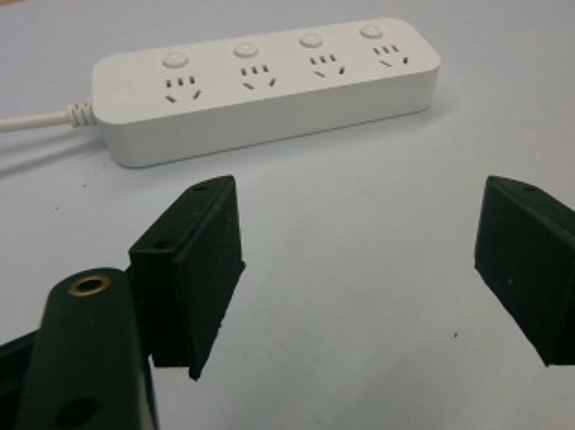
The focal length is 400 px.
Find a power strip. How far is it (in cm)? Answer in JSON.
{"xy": [197, 99], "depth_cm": 21.6}
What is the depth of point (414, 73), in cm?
24.1
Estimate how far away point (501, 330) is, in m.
0.178
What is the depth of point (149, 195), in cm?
21.6
